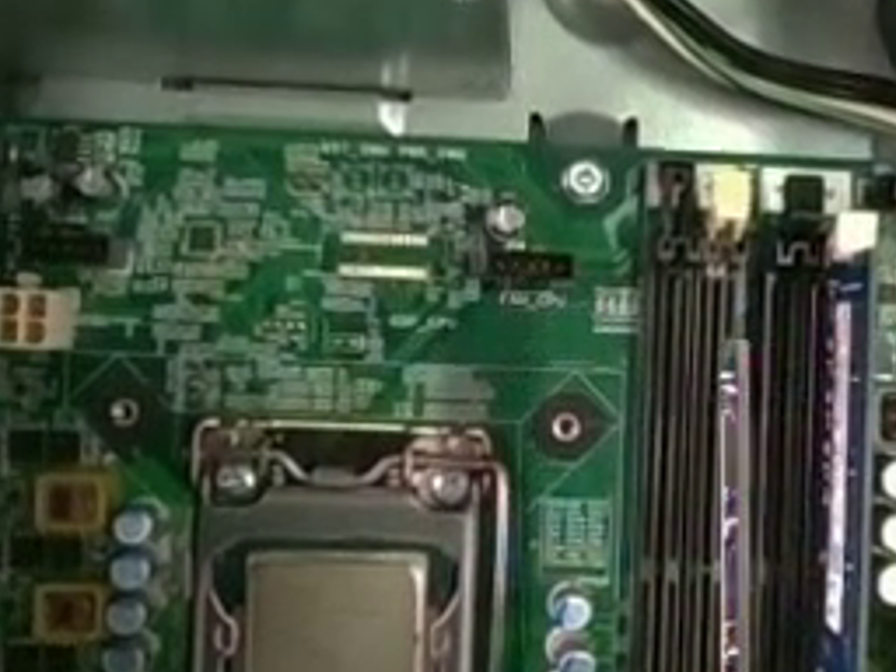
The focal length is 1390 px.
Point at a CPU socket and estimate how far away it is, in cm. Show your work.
Position in the image: (341, 631)
Edge pixels: (194, 630), (495, 635)
Apparent size = √((495 − 194)² + (635 − 630)²) = 301 px
Real size ≈ 5.0 cm
Distance = focal length × real size ÷ apparent size = 1390 × 5.0 ÷ 301 = 23.1 cm
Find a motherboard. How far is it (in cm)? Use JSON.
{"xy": [211, 558], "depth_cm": 23.1}
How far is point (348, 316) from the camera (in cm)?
24.1
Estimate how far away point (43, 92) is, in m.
0.242
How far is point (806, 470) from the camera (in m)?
0.241
